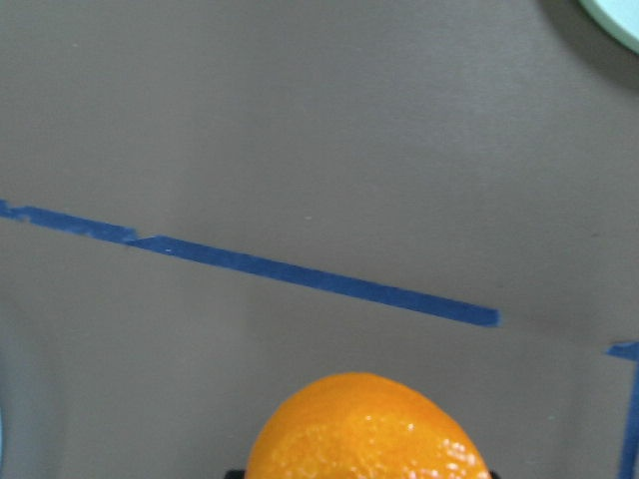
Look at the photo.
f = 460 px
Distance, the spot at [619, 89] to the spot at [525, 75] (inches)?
1.9 in
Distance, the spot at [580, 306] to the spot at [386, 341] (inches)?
3.9 in
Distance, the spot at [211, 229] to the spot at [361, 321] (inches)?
3.8 in
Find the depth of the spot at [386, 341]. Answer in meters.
0.242 m
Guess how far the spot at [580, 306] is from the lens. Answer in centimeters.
23.2 cm
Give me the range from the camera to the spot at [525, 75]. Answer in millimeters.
245 mm
